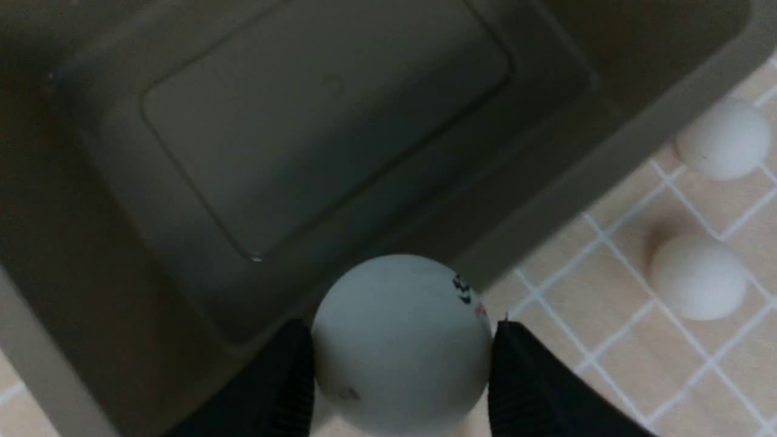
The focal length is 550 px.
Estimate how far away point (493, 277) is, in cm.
18.4
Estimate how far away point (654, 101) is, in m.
0.205
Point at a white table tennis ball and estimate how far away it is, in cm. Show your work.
Pixel: (697, 269)
Edges: (698, 235), (698, 320)
Size in pixels = 320 − 235 = 85 px
Physical size ≈ 4.0 cm
Distance from the camera = focal length × physical size / size in pixels = 550 × 4.0 / 85 = 25.9 cm
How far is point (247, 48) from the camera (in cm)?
28.4
